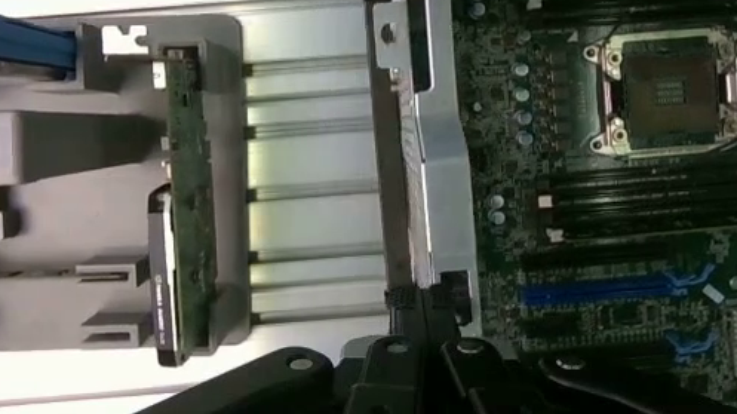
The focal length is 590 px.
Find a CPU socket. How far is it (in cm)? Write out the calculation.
Pixel: (668, 82)
Edge pixels: (600, 98), (736, 87)
Apparent size = √((736 − 600)² + (98 − 87)²) = 136 px
Real size ≈ 8.3 cm
Depth = focal length × real size / apparent size = 590 × 8.3 / 136 = 36.0 cm
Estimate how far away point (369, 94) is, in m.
0.370
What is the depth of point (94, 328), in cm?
34.2
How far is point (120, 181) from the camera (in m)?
0.365
